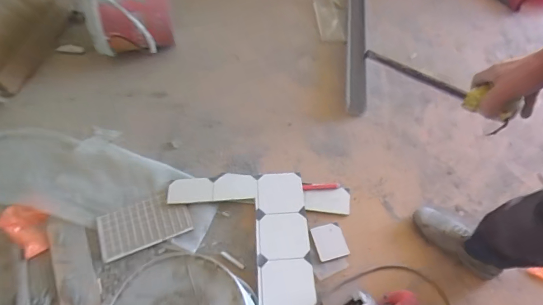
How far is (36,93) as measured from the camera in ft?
4.820

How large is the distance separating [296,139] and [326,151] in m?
0.106

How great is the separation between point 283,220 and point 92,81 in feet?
3.287

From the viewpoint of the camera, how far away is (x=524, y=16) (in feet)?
4.875

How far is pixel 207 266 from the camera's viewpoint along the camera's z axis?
2.167ft

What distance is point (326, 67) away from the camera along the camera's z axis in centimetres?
148.2

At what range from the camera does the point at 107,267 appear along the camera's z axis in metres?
1.039

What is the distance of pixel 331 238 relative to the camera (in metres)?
1.041

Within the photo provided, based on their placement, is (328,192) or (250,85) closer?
(328,192)

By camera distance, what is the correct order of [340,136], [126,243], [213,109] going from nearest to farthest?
[126,243] < [340,136] < [213,109]

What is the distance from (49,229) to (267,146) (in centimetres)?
70.9

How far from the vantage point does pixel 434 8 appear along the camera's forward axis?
4.864 feet

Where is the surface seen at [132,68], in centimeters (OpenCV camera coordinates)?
(-62.3, -37.5, 160.1)

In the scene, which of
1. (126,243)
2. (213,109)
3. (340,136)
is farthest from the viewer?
(213,109)

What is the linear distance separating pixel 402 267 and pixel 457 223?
0.699 feet

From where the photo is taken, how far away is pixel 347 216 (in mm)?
1081

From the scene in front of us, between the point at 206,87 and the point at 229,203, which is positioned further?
the point at 206,87

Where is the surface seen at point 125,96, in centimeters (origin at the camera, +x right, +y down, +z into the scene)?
(-56.3, -21.7, 137.8)

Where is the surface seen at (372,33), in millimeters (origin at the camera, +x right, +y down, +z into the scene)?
(395, -465, 1397)

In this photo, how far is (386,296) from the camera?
0.933 metres

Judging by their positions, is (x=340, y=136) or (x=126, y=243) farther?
(x=340, y=136)

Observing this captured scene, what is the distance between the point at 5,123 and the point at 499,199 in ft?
5.844

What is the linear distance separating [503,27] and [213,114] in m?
1.230
